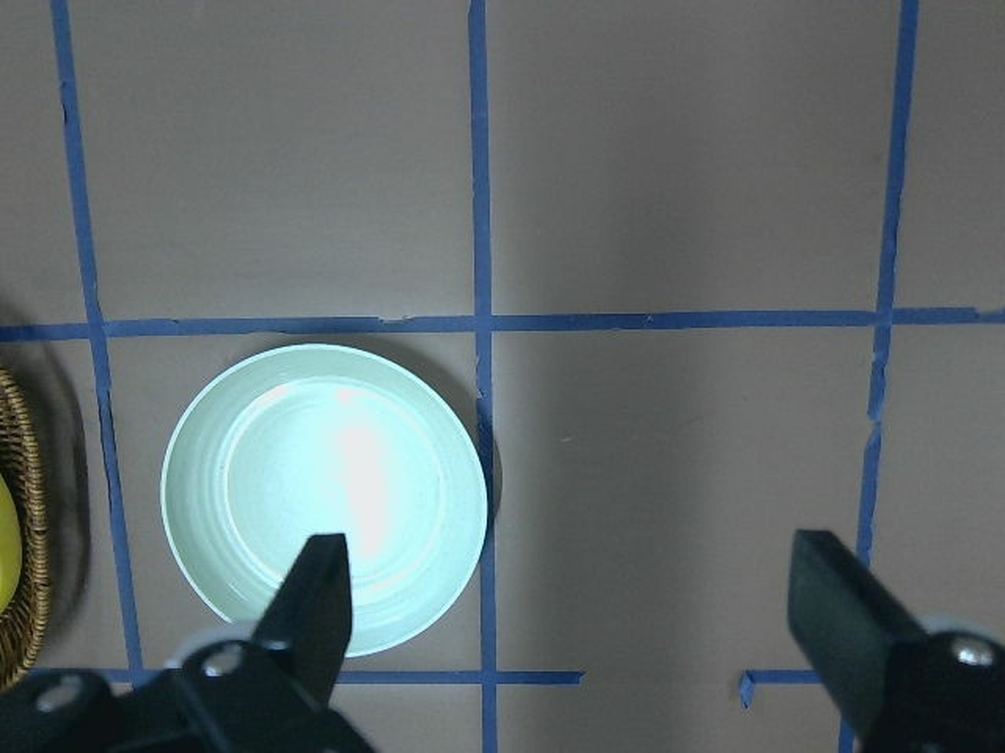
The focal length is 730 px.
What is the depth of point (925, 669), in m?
0.100
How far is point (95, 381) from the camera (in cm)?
45.6
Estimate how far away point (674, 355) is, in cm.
44.4
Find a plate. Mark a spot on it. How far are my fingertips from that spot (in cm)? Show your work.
Where the fingertips would meet: at (567, 552), depth ≈ 15.9 cm
Plate: at (308, 440), depth ≈ 45.3 cm
Ahead = object depth - fingertip depth = 45.3 - 15.9 = 29.4 cm
Right of the fingertips ≈ -13.9 cm
Down from the fingertips ≈ 0.2 cm
Straight-line distance = sqrt(ahead^2 + right^2 + down^2) = sqrt(29.4^2 + (-13.9)^2 + 0.2^2) = 32.5 cm
